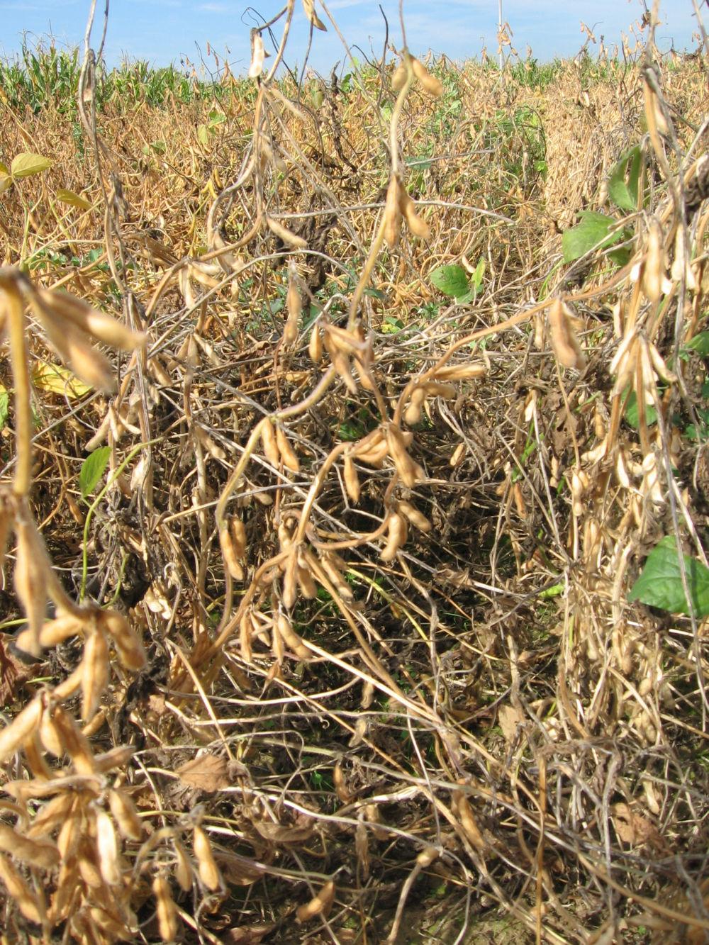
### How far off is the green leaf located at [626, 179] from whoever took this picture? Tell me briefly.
The distance from the camera to the green leaf located at [626, 179] is 1295 mm.

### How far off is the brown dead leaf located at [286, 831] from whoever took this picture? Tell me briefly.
The distance from the camera to the brown dead leaf located at [286, 831] is 1013 mm.

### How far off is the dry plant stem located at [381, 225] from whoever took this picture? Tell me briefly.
The distance from the camera to the dry plant stem located at [381, 225] is 888 mm.

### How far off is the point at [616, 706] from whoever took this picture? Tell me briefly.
The distance from the camera to the point at [616, 706] is 1163 mm.

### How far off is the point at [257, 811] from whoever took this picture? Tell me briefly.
The distance from the camera to the point at [257, 811] is 1044 mm.

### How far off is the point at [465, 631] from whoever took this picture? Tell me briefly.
The distance from the camera to the point at [465, 631] is 1343 mm.

